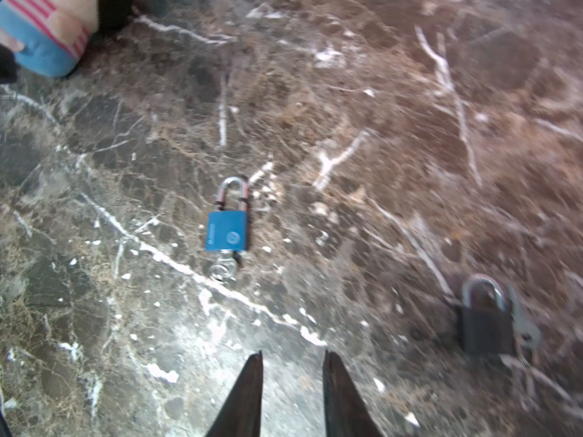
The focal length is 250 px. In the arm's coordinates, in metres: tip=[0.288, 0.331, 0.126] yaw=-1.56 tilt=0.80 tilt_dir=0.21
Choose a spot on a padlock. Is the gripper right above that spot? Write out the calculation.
Padlock: at (226, 225)
Where the gripper would land: (314, 337)
Offset right in the picture ≈ -0.075 m
Offset up in the picture ≈ 0.089 m
Picture right, in the arm's axes = (cos(yaw), sin(yaw)) = (cos(-1.56), sin(-1.56)) = (0.011, -1.000)
Picture up, in the arm's axes = (-sin(yaw), cos(yaw)) = (1.000, 0.011)
Move = offset right × picture right + offset up × picture up = -0.075 × (0.011, -1.000) + 0.089 × (1.000, 0.011) = (0.088, 0.076) m
New position = tip + move = (0.288, 0.331) + (0.088, 0.076) = (0.376, 0.407) m
Distance to move = √(0.088² + 0.076²) = 0.116 m
Lined up (within 0.02 m)? 0.116 ≥ 0.02, so no
